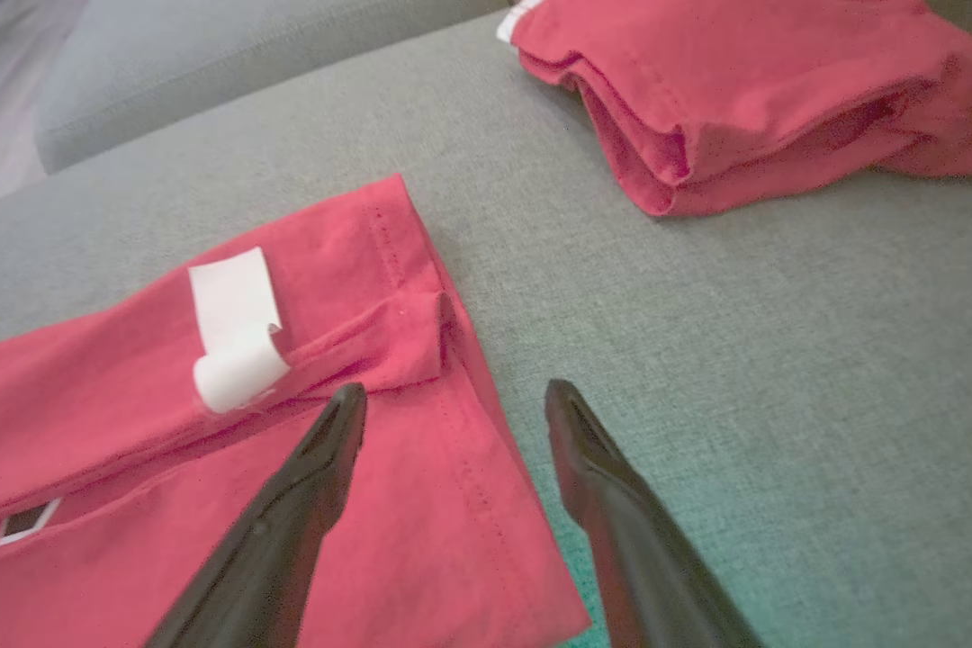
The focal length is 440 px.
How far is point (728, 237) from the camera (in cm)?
15.5
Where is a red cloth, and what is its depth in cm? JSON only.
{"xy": [58, 412], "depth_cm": 14.7}
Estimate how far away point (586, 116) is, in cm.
20.0
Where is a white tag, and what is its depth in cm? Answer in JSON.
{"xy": [238, 370], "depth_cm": 12.8}
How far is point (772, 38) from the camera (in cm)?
15.6
